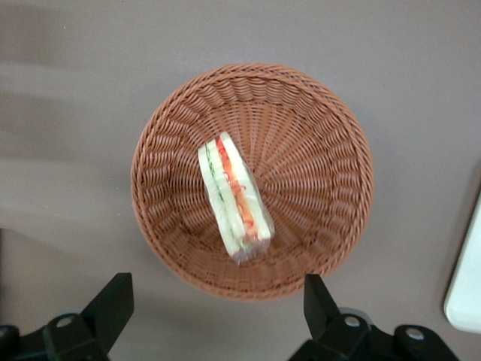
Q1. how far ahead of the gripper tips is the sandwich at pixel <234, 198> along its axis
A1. about 150 mm

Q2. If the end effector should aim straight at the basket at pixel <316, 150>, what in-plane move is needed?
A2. 110 mm to the right, then 59 mm up

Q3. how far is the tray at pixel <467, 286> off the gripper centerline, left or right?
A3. 343 mm to the right

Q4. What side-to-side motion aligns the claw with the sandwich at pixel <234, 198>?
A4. 4 mm to the right

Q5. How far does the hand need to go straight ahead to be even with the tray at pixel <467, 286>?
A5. about 240 mm

